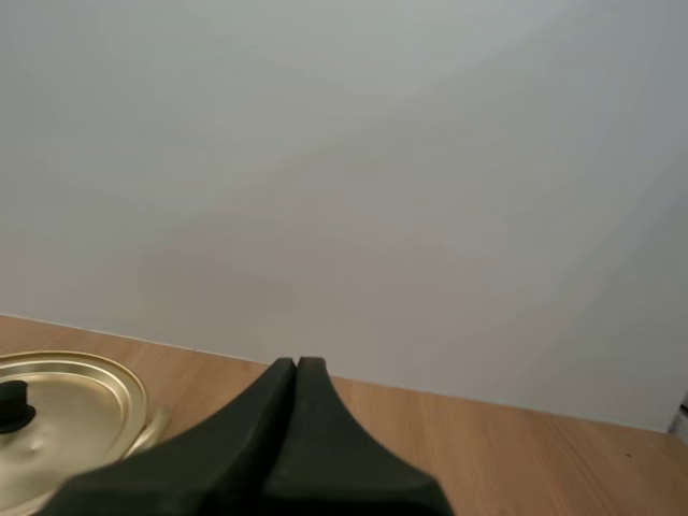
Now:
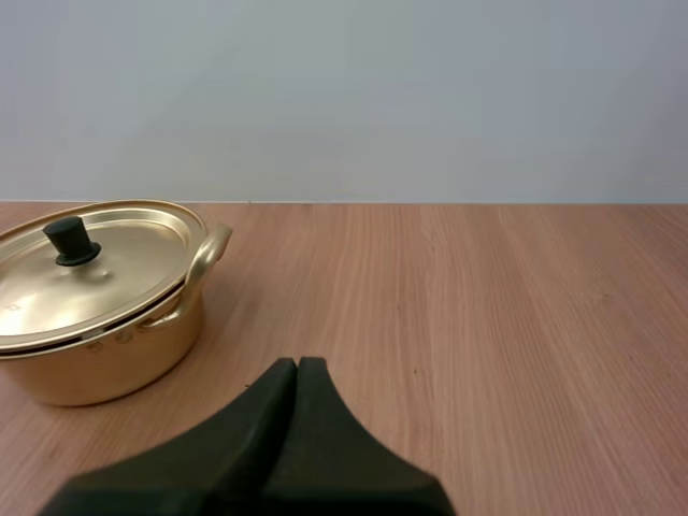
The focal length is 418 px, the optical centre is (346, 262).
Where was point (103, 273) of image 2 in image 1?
[32, 446]
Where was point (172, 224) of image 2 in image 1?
[113, 386]
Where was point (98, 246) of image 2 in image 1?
[33, 411]
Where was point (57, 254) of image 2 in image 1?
out of view
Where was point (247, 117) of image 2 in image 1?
[210, 278]
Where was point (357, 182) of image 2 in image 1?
[299, 350]
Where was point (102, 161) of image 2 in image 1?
[58, 286]
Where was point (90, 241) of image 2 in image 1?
[27, 404]
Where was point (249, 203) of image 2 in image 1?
[193, 351]
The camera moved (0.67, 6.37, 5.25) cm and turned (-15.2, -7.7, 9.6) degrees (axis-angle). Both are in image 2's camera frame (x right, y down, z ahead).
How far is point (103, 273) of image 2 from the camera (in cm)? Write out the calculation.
In image 1: (32, 446)
Lens distortion: small
With the camera's turn undone = (32, 446) rotated by (15.2, 7.7, -9.6) degrees = (153, 353)
Shift in y = 353 - 273 = 80 px
Pixels from centre = 353 - 262 = 91 px
Depth = (focal length * move down - pixels from centre * move ahead) / shift = (418 * 6.37 - 91 * 5.25) / 80 = (2662.66 - 477.75) / 80 = 2184.91 / 80 = 27.3 cm
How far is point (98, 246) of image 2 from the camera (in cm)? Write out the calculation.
In image 1: (33, 411)
Lens distortion: small
With the camera's turn undone = (33, 411) rotated by (15.2, 7.7, -9.6) degrees = (145, 326)
Shift in y = 326 - 246 = 80 px
Pixels from centre = 326 - 262 = 64 px
Depth = (focal length * move down - pixels from centre * move ahead) / shift = (418 * 6.37 - 64 * 5.25) / 80 = (2662.66 - 336) / 80 = 2326.66 / 80 = 29.1 cm
